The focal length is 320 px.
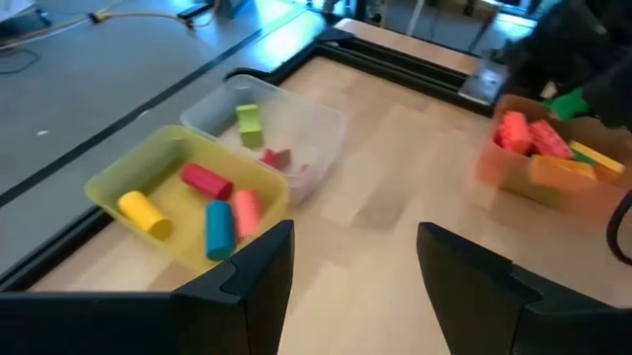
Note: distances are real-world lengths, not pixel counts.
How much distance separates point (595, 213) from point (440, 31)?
2509 mm

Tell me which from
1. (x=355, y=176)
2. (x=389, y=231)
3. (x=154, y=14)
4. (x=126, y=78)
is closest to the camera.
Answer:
(x=389, y=231)

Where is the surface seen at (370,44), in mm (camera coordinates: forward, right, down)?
(631, 103, -270)

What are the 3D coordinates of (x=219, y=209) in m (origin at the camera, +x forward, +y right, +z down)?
(0.360, -0.112, 0.032)

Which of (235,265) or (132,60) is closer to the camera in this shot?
(235,265)

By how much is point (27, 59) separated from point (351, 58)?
2614 mm

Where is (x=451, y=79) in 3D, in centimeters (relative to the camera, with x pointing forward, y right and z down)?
(56.4, 23.6, -18.0)

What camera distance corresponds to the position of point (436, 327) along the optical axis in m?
0.314

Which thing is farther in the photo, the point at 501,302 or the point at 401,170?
the point at 401,170

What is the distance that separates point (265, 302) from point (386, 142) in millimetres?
432

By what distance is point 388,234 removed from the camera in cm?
38.0

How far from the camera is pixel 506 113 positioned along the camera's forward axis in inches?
17.62

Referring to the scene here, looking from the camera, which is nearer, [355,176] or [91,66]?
[355,176]

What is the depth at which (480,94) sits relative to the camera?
526mm

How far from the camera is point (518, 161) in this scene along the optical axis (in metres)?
0.387

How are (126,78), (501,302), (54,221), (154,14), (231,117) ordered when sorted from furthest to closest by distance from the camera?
(154,14)
(126,78)
(54,221)
(231,117)
(501,302)

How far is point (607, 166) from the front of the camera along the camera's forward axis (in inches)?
16.32

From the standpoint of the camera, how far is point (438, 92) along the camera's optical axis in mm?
545

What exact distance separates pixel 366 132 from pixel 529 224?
248 millimetres

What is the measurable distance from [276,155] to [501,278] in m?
0.361

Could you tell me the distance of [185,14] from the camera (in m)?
2.604

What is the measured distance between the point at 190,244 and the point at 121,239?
0.081 meters

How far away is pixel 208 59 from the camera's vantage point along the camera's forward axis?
7.294 ft
